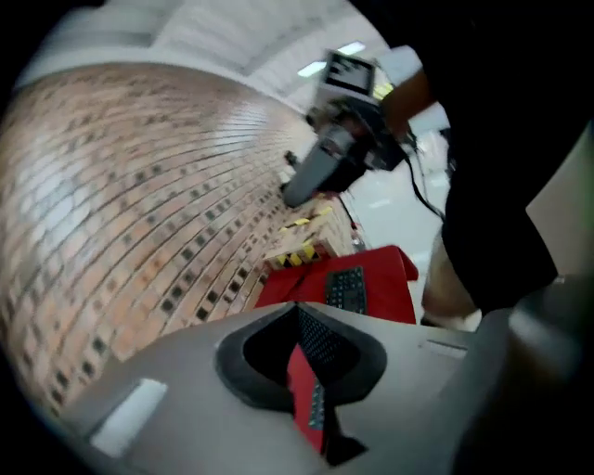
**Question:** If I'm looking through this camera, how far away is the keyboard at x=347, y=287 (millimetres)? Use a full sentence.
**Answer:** From the viewpoint of this photo, the keyboard at x=347, y=287 is 391 millimetres away.

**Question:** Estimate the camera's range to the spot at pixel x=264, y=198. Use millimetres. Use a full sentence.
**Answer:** Seen from the camera, the spot at pixel x=264, y=198 lies at a depth of 955 millimetres.

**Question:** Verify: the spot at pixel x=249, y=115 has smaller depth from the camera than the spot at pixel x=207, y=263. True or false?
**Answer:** False.

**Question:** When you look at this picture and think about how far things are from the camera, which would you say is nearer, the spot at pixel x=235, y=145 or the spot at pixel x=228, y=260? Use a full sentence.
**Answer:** Out of the spot at pixel x=235, y=145 and the spot at pixel x=228, y=260, closest to the camera is the spot at pixel x=228, y=260.

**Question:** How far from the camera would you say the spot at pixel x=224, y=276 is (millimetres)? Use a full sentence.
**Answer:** The distance from the camera to the spot at pixel x=224, y=276 is 557 millimetres.

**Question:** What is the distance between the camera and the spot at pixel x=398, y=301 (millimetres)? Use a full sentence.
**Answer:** From where the picture was taken, the spot at pixel x=398, y=301 is about 278 millimetres away.

